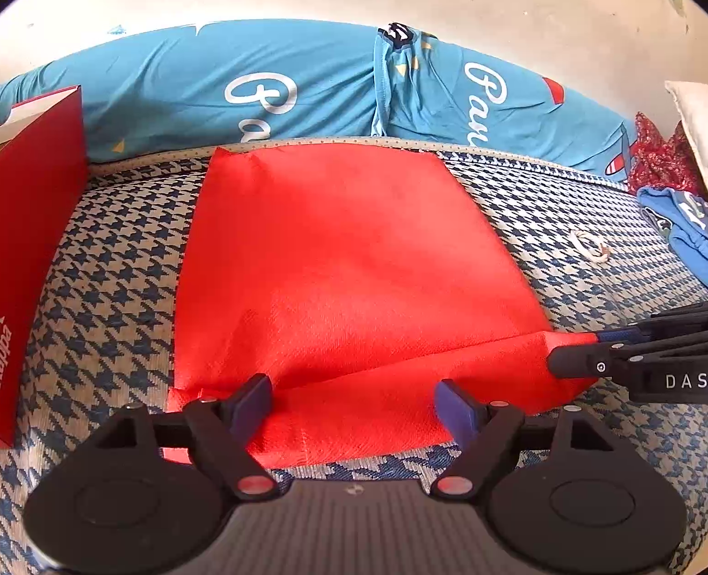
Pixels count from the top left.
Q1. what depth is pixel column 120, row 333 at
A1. 6.8 inches

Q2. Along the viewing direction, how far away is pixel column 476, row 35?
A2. 16.5 inches

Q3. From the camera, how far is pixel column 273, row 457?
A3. 5.1 inches

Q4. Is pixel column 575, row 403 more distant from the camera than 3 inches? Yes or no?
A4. Yes

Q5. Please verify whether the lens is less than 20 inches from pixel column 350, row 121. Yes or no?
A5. Yes

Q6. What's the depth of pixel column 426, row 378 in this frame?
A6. 6.3 inches

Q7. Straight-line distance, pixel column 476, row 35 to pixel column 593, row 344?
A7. 20.8 inches

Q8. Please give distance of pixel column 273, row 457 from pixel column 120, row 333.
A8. 5.0 inches

